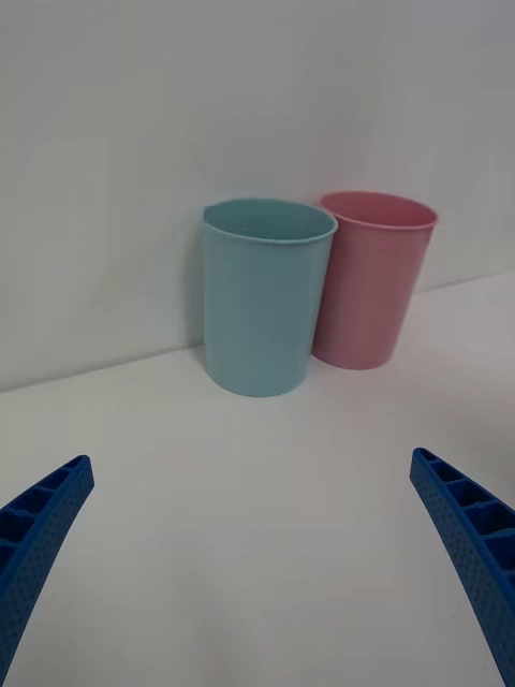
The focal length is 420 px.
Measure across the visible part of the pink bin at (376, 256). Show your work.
Physical span: about 26.5 cm
Edges: (370, 367), (380, 194)
Span in the image = sqrt((380 - 370)^2 + (367 - 194)^2) = 173 px
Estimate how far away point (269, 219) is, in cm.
54.8
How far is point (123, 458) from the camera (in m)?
0.44
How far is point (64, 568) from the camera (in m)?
0.34
